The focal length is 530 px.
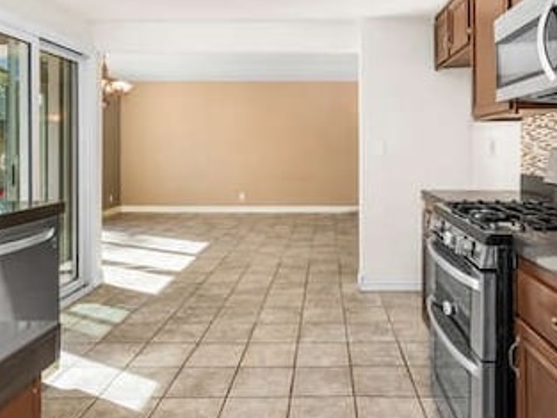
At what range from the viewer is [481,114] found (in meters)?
2.72

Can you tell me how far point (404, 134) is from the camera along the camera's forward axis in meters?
4.16

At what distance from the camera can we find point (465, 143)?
4.11 metres

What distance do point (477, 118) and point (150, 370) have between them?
7.28 feet

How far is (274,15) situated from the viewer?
413 cm

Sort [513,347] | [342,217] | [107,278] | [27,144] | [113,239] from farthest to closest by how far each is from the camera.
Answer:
[342,217] → [113,239] → [107,278] → [27,144] → [513,347]

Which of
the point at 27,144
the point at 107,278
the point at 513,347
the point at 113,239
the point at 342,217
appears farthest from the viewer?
the point at 342,217

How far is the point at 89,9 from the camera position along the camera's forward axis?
404cm

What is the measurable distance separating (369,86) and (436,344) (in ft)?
7.82

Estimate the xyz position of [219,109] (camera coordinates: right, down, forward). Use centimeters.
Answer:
(-95, -168, 883)

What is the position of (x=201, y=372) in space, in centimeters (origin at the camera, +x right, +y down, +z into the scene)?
(-38, 83, 291)

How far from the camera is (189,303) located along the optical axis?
4.16 meters

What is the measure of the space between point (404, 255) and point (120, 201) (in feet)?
20.3

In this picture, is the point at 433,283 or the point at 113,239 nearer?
the point at 433,283

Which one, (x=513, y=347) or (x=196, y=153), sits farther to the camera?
(x=196, y=153)

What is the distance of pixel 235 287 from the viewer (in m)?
4.57

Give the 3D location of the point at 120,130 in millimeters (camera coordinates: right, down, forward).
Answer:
(-2614, -1338, 9054)

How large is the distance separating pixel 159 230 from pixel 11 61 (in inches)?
162

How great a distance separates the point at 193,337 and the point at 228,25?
8.28ft

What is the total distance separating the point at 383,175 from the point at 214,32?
1.87 meters

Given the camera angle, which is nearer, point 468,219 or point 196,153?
point 468,219

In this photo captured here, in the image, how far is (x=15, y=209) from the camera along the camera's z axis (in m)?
2.41

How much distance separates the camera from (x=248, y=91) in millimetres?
8764
